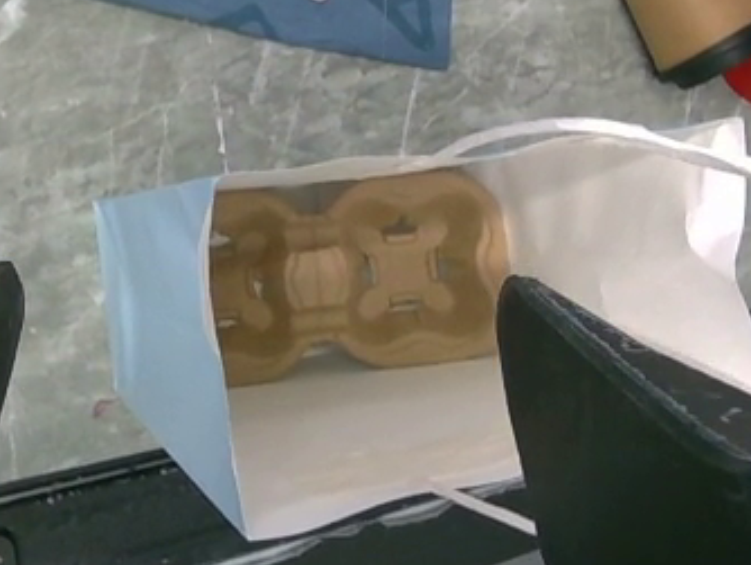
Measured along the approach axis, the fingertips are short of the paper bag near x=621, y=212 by 6.3 inches.
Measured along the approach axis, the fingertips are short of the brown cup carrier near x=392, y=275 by 8.0 inches.
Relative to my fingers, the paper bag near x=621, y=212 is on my right.
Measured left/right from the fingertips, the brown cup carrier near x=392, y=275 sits 2.4 inches right.
